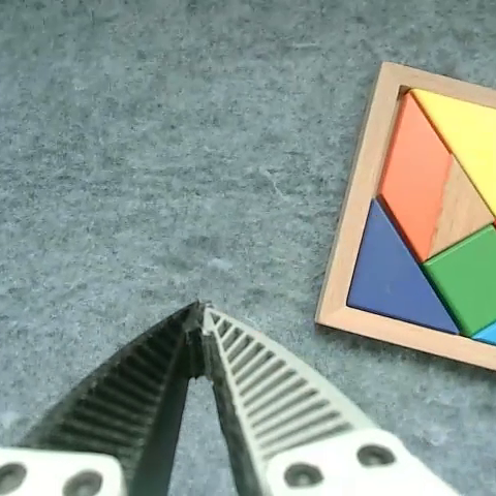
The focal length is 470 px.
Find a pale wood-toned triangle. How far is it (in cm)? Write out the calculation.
Position in the image: (461, 207)
Edge pixels: (441, 206), (493, 219)
Size in pixels = √((493 - 441)² + (219 - 206)²) = 54 px
Actual size ≈ 2.2 cm
Distance = focal length · actual size / size in pixels = 470 · 2.2 / 54 = 19.1 cm
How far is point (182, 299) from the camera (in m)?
0.200
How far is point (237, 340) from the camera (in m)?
0.113
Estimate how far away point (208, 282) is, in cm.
20.2
